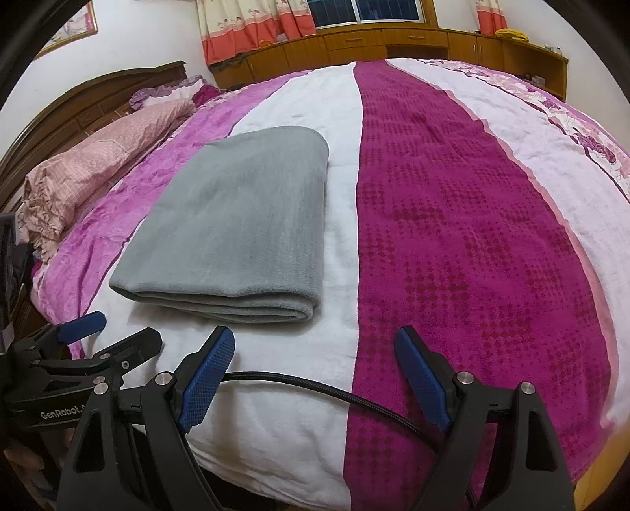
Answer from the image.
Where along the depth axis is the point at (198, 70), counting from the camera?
1.581m.
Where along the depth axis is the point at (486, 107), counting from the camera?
0.269m.
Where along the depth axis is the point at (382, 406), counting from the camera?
0.092m.
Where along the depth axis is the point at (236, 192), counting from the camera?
0.172m.
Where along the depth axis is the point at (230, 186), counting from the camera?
0.180m.
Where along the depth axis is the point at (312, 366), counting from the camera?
0.110m.
